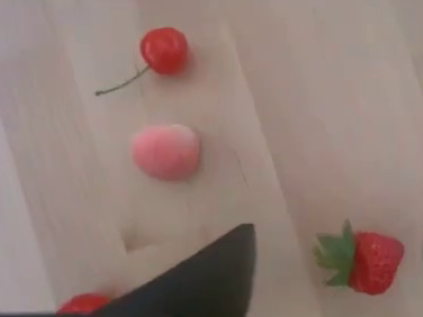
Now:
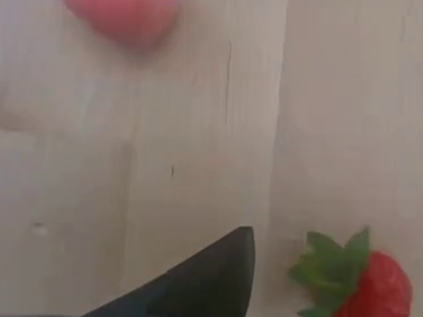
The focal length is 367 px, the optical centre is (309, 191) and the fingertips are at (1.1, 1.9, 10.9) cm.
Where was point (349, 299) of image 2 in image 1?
[354, 266]
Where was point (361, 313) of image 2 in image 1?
[363, 272]
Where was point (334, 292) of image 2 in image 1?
[343, 265]
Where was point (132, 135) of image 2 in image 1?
[203, 221]
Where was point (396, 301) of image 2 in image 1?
[381, 258]
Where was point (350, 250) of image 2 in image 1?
[345, 237]
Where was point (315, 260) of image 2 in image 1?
[326, 251]
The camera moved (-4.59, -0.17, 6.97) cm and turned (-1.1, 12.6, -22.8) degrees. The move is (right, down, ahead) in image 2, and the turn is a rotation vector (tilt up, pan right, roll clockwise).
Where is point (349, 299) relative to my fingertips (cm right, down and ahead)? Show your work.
Match in image 1: (354, 266)
Lens distortion: small
With the camera's turn undone = (354, 266) rotated by (1.1, -12.6, 22.8) degrees = (244, 255)
Shift in x = 244 - 349 = -105 px
Pixels from centre = 244 - 309 = -65 px
Depth = (focal length · move right - pixels from centre · move ahead) / shift = (367 · (-4.59) - (-65) · 6.97) / (-105) = (-1684.53 - (-453.05)) / (-105) = -1231.48 / (-105) = 11.7 cm
Right of the camera = (x - centre x) · depth / focal length = (349 - 309) · 11.7 / 367 = 1.3 cm
Down from the camera = (y - centre y) · depth / focal length = (299 - 191) · 11.7 / 367 = 3.4 cm
Offset = (right, down, depth) - fingertips = (1.3, 3.4, 11.7) - (1.1, 1.9, 10.9) = (0.2, 1.5, 0.8) cm
Is that point where the fingertips would close? maybe
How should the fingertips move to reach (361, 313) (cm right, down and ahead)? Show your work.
Match in image 1: (363, 272)
Lens distortion: small
With the camera's turn undone = (363, 272) rotated by (1.1, -12.6, 22.8) degrees = (250, 264)
Shift in x = 250 - 361 = -111 px
Pixels from centre = 250 - 309 = -59 px
Depth = (focal length · move right - pixels from centre · move ahead) / shift = (367 · (-4.59) - (-59) · 6.97) / (-111) = (-1684.53 - (-411.23)) / (-111) = -1273.3 / (-111) = 11.5 cm
Right of the camera = (x - centre x) · depth / focal length = (361 - 309) · 11.5 / 367 = 1.6 cm
Down from the camera = (y - centre y) · depth / focal length = (313 - 191) · 11.5 / 367 = 3.8 cm
Offset = (right, down, depth) - fingertips = (1.6, 3.8, 11.5) - (1.1, 1.9, 10.9) = (0.5, 1.9, 0.6) cm
Is that point where the fingertips would close? no
